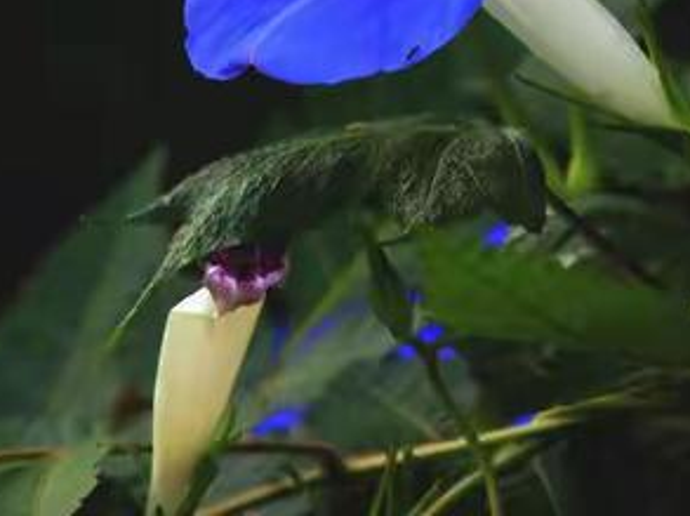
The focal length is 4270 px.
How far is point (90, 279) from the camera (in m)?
0.69
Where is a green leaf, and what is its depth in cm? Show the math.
Position in the image: (352, 177)
Edges: (135, 215), (535, 159)
Size in pixels = sqrt((535 - 135)**2 + (215 - 159)**2) = 404 px
Real size ~ 4.9 cm
Depth = focal length * real size / size in pixels = 4270 * 4.9 / 404 = 51.8 cm
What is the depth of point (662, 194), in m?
0.60
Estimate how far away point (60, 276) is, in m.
0.69
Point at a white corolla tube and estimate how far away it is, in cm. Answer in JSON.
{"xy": [575, 34], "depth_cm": 55.1}
